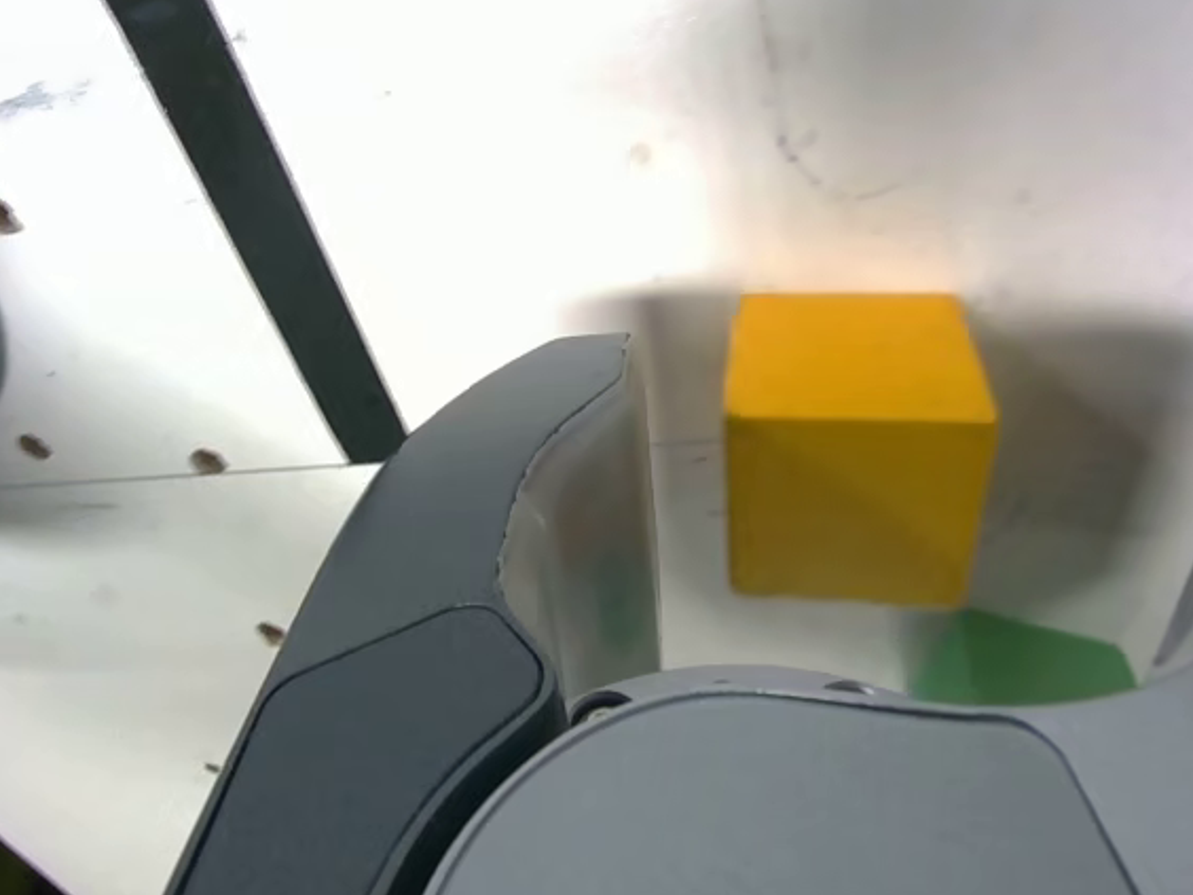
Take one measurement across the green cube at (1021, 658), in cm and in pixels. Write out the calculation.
Physical span ≈ 4.6 cm
Edges: (924, 654), (1129, 663)
Span in pixels = sqrt((1129 - 924)^2 + (663 - 654)^2) = 205 px
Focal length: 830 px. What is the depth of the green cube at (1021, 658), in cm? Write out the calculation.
Depth = focal length * physical span / span in pixels = 830 * 4.6 / 205 = 18.6 cm
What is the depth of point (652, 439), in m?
0.180
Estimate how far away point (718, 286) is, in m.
0.156
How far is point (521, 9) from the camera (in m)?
0.133
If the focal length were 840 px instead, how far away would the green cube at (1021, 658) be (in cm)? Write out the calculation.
Depth = focal length * physical span / span in pixels = 840 * 4.6 / 205 = 18.8 cm
